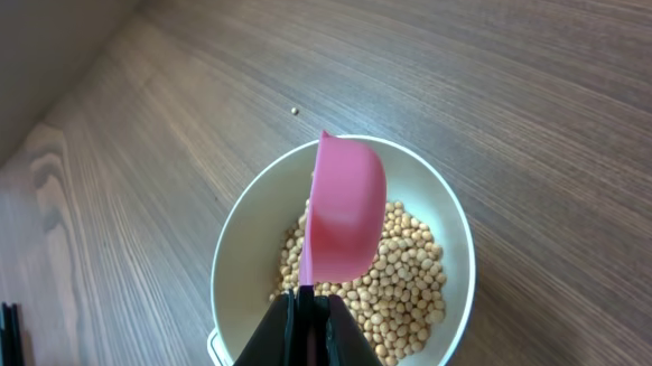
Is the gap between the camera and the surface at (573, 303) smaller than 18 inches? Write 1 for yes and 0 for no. 1
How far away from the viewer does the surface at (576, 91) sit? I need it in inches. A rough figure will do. 12
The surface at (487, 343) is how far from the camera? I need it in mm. 254
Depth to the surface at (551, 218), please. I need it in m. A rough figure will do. 0.27
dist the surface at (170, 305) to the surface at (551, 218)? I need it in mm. 369
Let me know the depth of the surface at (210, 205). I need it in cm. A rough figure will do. 42
